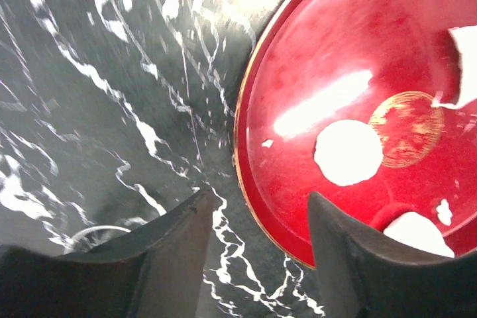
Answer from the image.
[request] Would nudging the dough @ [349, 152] a little to the right in the camera's view make the gap between the dough and the gripper larger or smaller?
[reply] larger
[request] If the camera rolled a half turn around its lens axis, which side of the image would the red plate @ [349, 63] be on, left or right?
[reply] left
